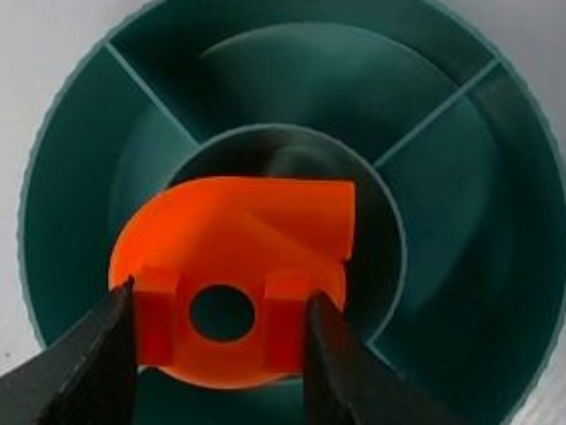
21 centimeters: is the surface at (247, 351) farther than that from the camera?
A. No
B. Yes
A.
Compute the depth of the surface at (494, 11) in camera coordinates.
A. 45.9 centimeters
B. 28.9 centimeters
B.
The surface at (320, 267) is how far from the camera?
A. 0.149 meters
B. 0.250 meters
A.
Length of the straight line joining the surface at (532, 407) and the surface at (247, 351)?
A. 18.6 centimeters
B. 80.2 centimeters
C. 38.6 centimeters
A.
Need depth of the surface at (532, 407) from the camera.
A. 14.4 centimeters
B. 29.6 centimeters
B.
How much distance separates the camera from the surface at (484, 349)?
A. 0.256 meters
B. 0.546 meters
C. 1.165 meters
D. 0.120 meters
A.
